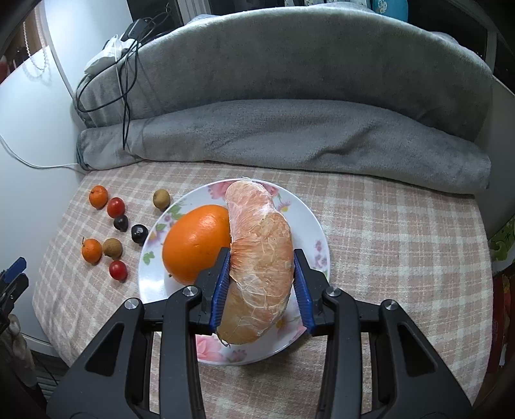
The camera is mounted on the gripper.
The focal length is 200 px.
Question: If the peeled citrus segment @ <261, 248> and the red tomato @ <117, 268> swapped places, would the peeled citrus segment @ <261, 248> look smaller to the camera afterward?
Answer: yes

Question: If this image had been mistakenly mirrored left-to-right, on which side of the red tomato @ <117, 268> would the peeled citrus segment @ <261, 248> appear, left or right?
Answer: left

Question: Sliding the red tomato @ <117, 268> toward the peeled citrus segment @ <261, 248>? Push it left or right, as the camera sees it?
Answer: right

